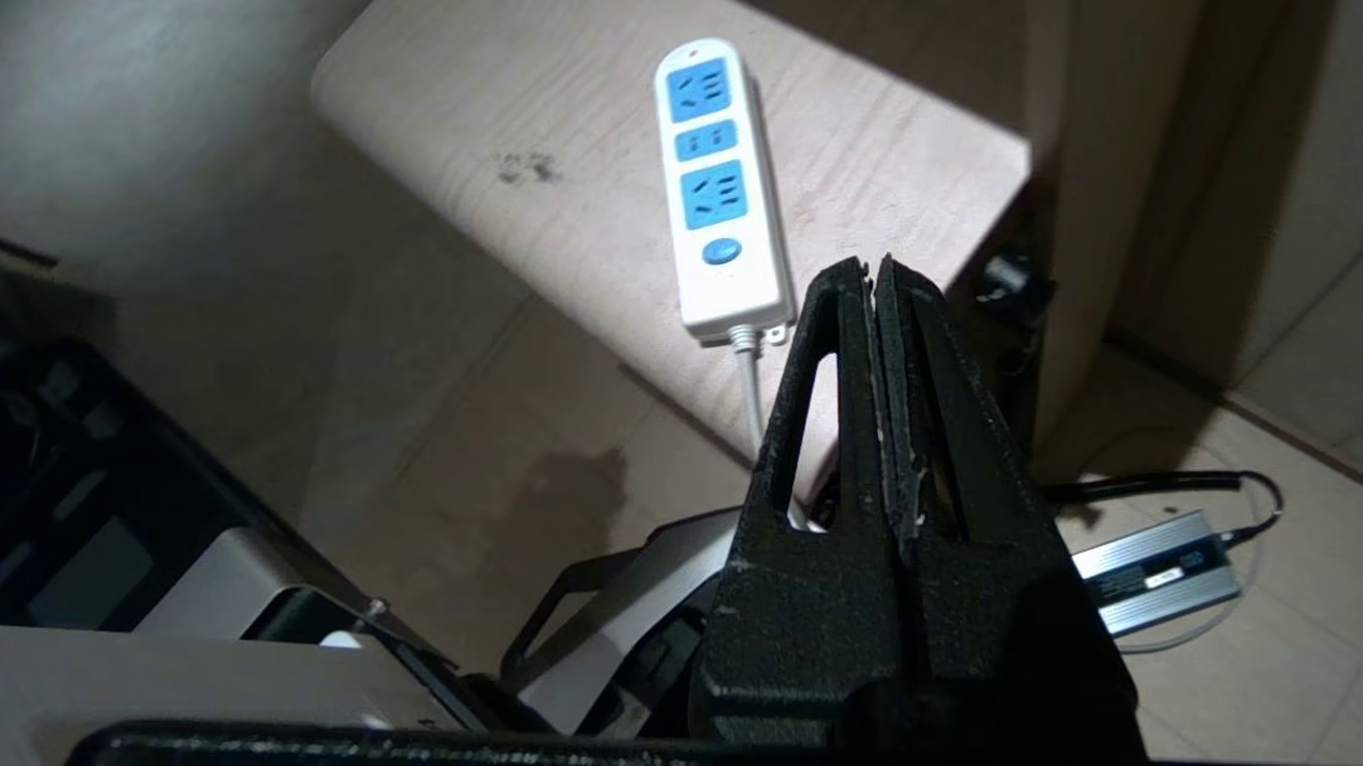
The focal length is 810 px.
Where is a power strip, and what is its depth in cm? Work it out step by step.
Location: (736, 291)
Edge pixels: (668, 199), (773, 186)
Span in the image = √((773 − 668)² + (199 − 186)²) = 106 px
True span ≈ 5.5 cm
Distance from the camera = focal length × true span ÷ span in the image = 810 × 5.5 ÷ 106 = 42.0 cm
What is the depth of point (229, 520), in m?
0.416
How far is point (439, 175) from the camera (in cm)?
51.0
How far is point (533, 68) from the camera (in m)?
0.523
